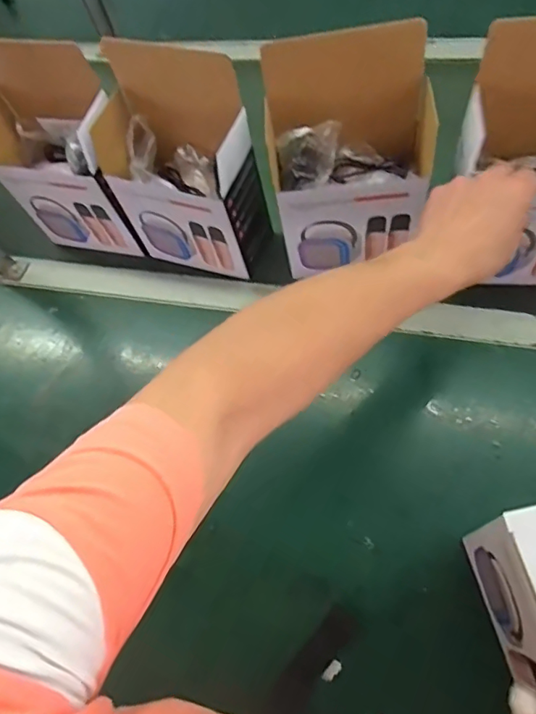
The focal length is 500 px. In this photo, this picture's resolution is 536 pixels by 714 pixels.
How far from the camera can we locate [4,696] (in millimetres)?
161

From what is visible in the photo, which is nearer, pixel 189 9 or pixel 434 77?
pixel 434 77

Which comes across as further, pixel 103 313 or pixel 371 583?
pixel 103 313

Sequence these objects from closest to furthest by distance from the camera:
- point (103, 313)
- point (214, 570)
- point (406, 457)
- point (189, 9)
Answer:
point (214, 570)
point (406, 457)
point (103, 313)
point (189, 9)

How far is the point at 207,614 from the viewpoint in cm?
41.3

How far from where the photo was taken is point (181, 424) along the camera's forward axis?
268 millimetres

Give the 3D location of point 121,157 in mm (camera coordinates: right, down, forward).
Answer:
(-159, -216, 538)

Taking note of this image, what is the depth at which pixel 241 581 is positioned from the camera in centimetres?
43.0

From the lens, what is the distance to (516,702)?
0.290 metres

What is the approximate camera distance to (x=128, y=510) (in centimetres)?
22.5

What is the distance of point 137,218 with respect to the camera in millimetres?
572

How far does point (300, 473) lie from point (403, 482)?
0.324 ft

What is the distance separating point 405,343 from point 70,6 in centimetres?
111.4

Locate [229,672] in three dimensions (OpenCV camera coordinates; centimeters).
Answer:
(-3.1, 25.3, 39.8)

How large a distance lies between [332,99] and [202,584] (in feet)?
1.478

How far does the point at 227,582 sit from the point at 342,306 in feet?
0.861

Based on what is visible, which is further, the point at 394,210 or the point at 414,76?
the point at 394,210

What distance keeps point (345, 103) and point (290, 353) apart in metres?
0.293

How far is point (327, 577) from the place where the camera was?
44.0cm

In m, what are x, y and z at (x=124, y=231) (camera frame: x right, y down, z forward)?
(-0.175, -0.154, 0.609)

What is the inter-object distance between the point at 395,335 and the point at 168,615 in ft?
1.123

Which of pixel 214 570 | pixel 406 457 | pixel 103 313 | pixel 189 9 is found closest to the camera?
pixel 214 570

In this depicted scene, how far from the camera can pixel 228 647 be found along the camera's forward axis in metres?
0.406
